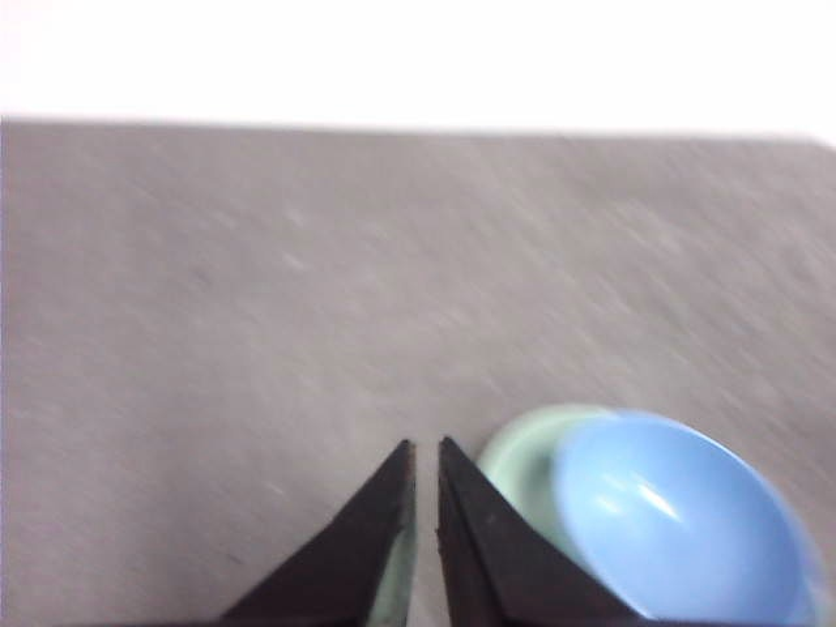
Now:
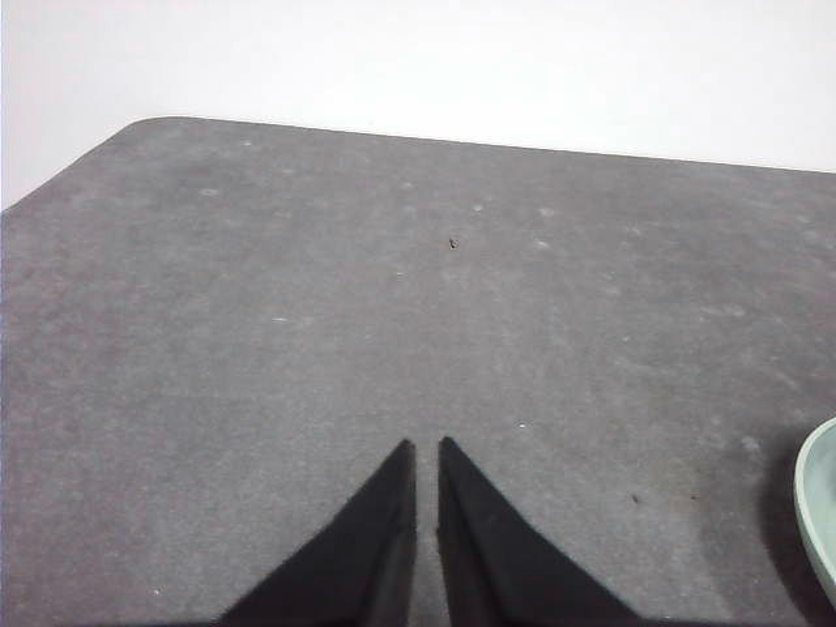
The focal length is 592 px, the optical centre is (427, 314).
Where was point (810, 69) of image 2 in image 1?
[525, 51]
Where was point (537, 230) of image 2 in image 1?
[287, 246]
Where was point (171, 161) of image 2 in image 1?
out of view
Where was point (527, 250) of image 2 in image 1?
[276, 273]
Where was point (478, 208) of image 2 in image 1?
[227, 224]
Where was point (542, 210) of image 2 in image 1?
[292, 219]
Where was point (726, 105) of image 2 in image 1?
[458, 84]
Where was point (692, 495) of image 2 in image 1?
hidden
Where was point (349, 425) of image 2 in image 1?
[100, 526]
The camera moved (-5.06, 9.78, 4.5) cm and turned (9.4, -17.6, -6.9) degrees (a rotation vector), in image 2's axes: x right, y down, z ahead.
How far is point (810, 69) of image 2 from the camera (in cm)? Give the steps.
In image 1: (525, 51)
Lens distortion: small
Corrected for the turn = (525, 51) rotated by (-9.4, 17.6, 6.9) degrees = (745, 164)
Disparity in y = 164 − 69 = 95 px
Pixels from centre = 164 − 314 = -150 px
Depth = (focal length × move down − pixels from centre × move ahead) ÷ disparity = (592 × 9.78 − (-150) × 4.5) ÷ 95 = (5789.76 − (-675)) ÷ 95 = 6464.76 ÷ 95 = 68.1 cm
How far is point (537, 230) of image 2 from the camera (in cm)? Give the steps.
In image 1: (287, 246)
Lens distortion: small
Corrected for the turn = (287, 246) rotated by (-9.4, 17.6, 6.9) degrees = (475, 339)
Disparity in y = 339 − 230 = 109 px
Pixels from centre = 339 − 314 = 25 px
Depth = (focal length × move down − pixels from centre × move ahead) ÷ disparity = (592 × 9.78 − 25 × 4.5) ÷ 109 = (5789.76 − 112.5) ÷ 109 = 5677.26 ÷ 109 = 52.1 cm
